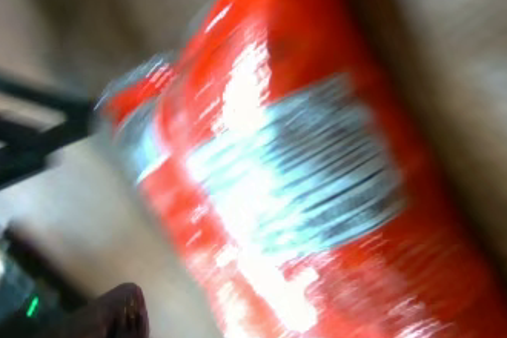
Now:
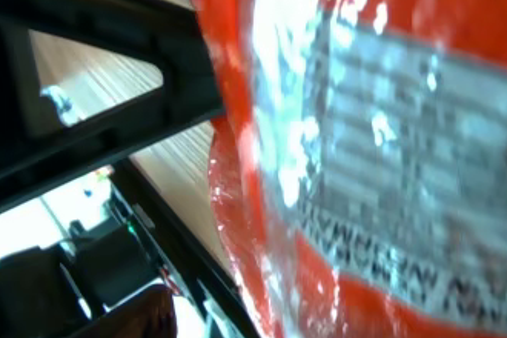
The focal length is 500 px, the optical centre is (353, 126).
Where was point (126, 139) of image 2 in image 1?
moved
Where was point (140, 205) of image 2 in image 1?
[42, 277]
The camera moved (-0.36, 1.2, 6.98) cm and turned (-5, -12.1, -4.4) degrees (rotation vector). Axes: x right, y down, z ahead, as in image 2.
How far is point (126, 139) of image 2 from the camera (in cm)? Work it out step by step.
In image 1: it moved, so can't triangulate
Depth by eye ≈ 10.3 cm
